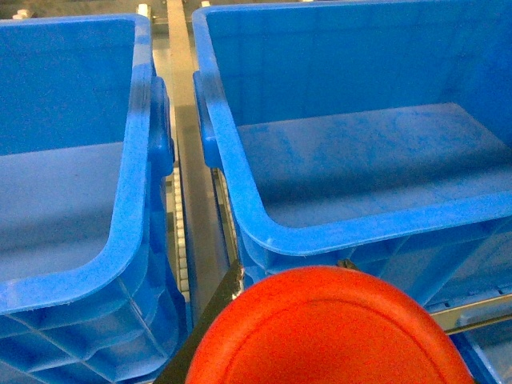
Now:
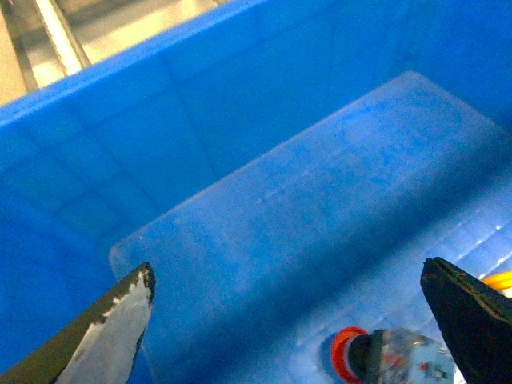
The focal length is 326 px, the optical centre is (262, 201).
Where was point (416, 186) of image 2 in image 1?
[436, 159]
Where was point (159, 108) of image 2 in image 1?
[300, 40]
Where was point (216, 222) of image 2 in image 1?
[295, 137]
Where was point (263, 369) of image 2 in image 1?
[302, 212]
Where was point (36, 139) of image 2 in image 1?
[241, 26]
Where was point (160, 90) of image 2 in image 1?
[307, 29]
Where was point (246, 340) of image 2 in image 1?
[295, 196]
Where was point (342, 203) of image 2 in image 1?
[381, 153]
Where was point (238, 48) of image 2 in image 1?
[354, 25]
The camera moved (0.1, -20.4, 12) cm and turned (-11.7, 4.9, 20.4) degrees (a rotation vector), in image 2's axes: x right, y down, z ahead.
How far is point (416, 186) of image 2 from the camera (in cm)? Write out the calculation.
Same point in image 1: (436, 159)
Lens distortion: small
Without the rotation = (436, 159) rotated by (11.7, -4.9, -20.4) degrees = (375, 37)
Parallax in y = 37 - 186 = -149 px
Pixels from centre = 37 - 201 = -164 px
Depth = (focal length * move down - pixels from centre * move ahead) / parallax = (326 * (-20.4) - (-164) * 12) / (-149) = (-6650.4 - (-1968)) / (-149) = -4682.4 / (-149) = 31.4 cm
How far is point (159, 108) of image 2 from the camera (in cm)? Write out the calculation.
Same point in image 1: (300, 40)
Lens distortion: small
Without the rotation = (300, 40) rotated by (11.7, -4.9, -20.4) degrees = (196, -51)
Parallax in y = -51 - 108 = -159 px
Pixels from centre = -51 - 201 = -252 px
Depth = (focal length * move down - pixels from centre * move ahead) / parallax = (326 * (-20.4) - (-252) * 12) / (-159) = (-6650.4 - (-3024)) / (-159) = -3626.4 / (-159) = 22.8 cm
